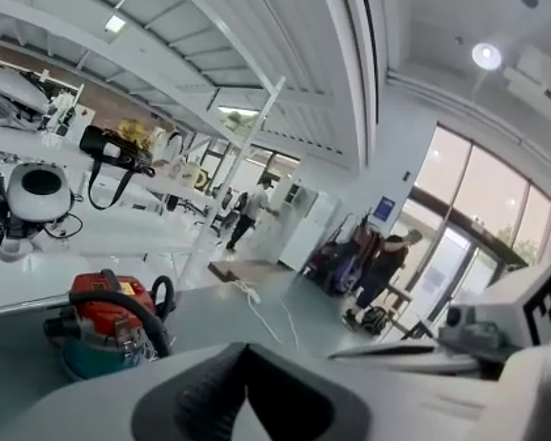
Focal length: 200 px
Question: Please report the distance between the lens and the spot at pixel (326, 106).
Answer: 2.63 metres

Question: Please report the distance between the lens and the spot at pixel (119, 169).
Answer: 0.67 metres

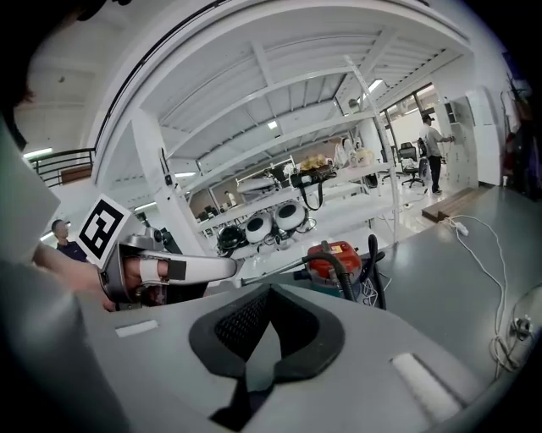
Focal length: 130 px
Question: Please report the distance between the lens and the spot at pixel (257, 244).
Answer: 1.21 metres

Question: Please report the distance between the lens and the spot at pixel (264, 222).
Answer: 1.26 metres

